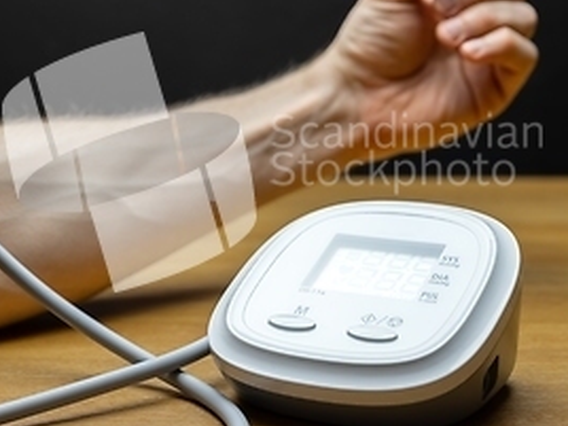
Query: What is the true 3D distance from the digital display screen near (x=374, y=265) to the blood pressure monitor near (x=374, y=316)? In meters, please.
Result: 0.037 meters
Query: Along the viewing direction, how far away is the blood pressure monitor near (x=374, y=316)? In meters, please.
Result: 0.644 meters
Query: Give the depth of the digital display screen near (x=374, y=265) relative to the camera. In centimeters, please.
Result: 67.6 centimeters
